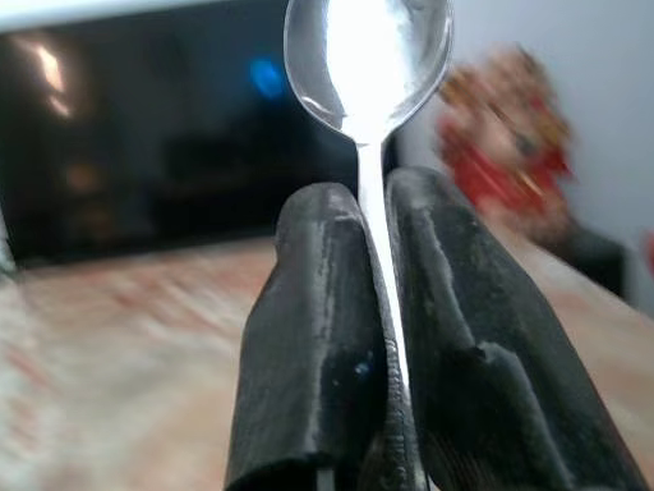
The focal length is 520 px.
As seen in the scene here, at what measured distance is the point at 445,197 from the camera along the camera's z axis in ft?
0.274

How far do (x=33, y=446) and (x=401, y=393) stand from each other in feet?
1.601

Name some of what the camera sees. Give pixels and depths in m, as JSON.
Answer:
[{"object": "spoon", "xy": [368, 33], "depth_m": 0.118}]

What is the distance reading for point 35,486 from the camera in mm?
399

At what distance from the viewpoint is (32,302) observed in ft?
2.888

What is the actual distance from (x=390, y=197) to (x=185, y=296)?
2.552ft

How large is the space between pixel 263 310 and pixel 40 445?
0.485 meters

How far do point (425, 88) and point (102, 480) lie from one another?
1.329 feet

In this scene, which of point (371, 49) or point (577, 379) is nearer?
point (577, 379)

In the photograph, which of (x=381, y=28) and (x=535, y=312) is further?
(x=381, y=28)

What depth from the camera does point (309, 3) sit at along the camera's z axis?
11.9cm

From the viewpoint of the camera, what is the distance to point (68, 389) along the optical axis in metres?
0.549

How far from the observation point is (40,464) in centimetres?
42.5

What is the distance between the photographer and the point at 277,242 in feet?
0.271

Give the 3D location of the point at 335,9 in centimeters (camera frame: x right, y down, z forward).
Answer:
(0.2, -5.5, 11.8)

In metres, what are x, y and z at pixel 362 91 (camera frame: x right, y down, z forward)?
(0.008, -0.036, 0.118)

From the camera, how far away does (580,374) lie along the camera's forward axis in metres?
0.070
